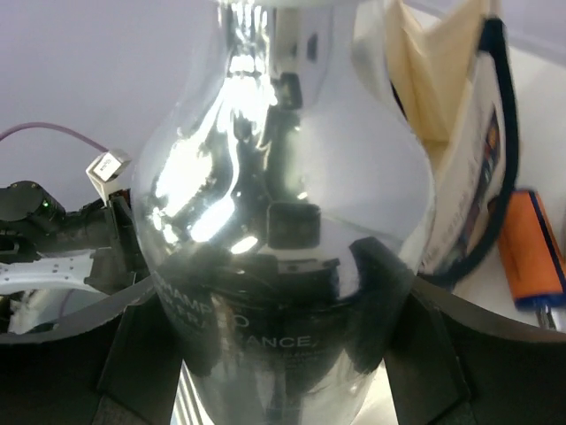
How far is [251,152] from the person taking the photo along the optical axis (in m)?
0.070

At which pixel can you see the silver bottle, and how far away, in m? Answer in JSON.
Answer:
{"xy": [283, 204], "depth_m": 0.070}

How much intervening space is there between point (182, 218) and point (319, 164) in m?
0.031

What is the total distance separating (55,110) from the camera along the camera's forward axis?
0.697 m

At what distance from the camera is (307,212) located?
0.070m

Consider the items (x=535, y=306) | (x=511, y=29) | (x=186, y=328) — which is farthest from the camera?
(x=511, y=29)

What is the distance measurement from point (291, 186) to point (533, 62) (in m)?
0.642

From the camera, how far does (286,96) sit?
68mm

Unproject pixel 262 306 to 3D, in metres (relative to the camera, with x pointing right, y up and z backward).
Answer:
(-0.005, -0.018, -0.071)

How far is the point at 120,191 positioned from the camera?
461 mm

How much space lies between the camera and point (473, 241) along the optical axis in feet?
1.103

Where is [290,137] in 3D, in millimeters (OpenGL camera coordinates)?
(1, 16, -70)

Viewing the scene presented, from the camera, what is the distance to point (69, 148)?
2.509 feet

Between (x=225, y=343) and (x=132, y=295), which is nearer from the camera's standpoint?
(x=225, y=343)

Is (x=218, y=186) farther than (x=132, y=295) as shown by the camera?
No

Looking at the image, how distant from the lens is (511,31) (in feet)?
1.796

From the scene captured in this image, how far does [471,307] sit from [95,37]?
78.5cm
